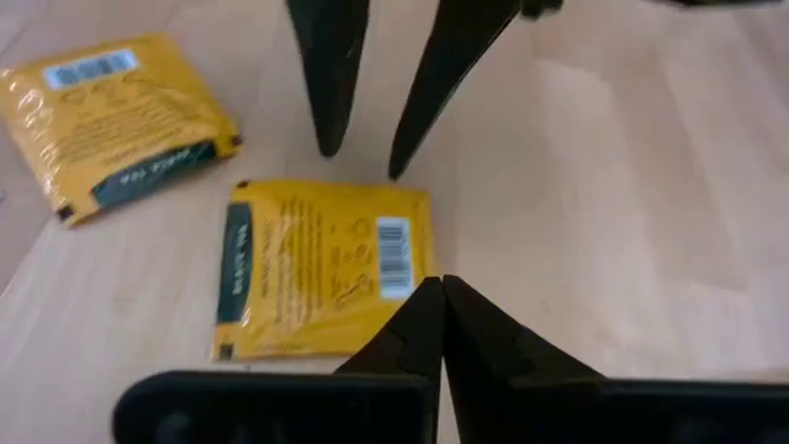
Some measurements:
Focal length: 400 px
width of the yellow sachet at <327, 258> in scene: 2.9 inches.
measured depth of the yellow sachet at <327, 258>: 5.5 inches.
